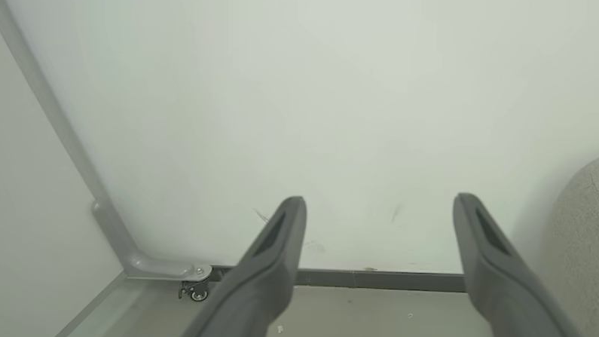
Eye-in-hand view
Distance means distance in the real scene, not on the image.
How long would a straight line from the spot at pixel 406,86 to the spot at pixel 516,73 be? 14.0 cm
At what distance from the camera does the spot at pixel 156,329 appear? 78.4 cm
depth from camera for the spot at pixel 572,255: 34.7 cm
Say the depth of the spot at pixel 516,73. 44.0 cm
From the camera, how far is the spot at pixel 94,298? 77.9 cm
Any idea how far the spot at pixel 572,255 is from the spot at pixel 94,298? 82.3 cm
